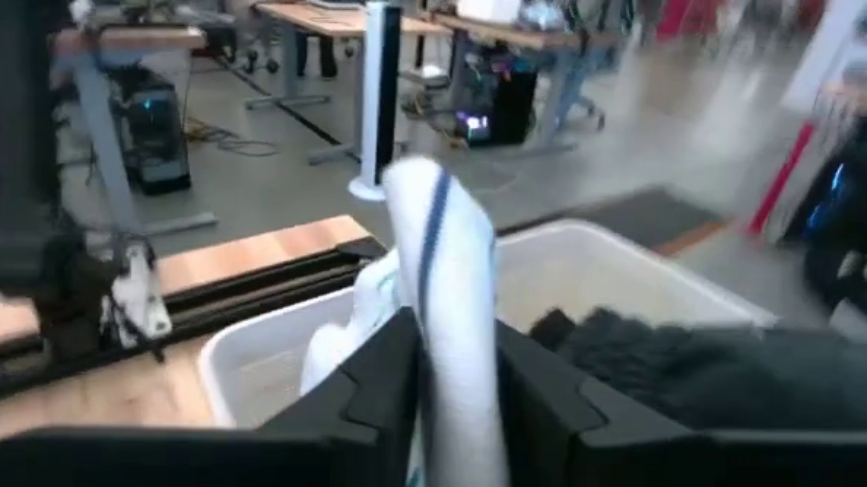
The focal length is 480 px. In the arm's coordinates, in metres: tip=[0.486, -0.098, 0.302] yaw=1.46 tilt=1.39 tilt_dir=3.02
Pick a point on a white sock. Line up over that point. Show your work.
White sock: at (442, 263)
Where the gripper would land: (445, 344)
Gap right in the picture ~ -0.004 m
Gap up in the picture ~ -0.004 m
Picture right, in the arm's axes = (cos(yaw), sin(yaw)) = (cos(1.46), sin(1.46)) = (0.111, 0.994)
Picture up, in the arm's axes = (-sin(yaw), cos(yaw)) = (-0.994, 0.111)
Move = gap right * picture right + gap up * picture up = -0.004 * (0.111, 0.994) + (-0.004) * (-0.994, 0.111) = (0.004, -0.004) m
Goal = tip + move = (0.486, -0.098) + (0.004, -0.004) = (0.490, -0.102) m
Distance to move = sqrt(0.004**2 + (-0.004)**2) = 0.006 m
Lined up before the move (within 0.02 m)? 0.006 < 0.02, so yes
